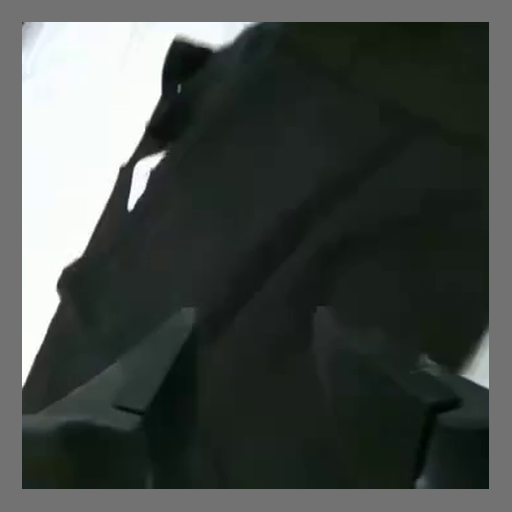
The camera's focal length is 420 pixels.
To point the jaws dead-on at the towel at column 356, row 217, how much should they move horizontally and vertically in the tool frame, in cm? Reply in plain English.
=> Shift it 5.9 cm to the right and 0.4 cm up.
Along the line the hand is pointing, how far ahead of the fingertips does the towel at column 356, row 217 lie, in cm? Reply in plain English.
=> About 10.6 cm along the axis.
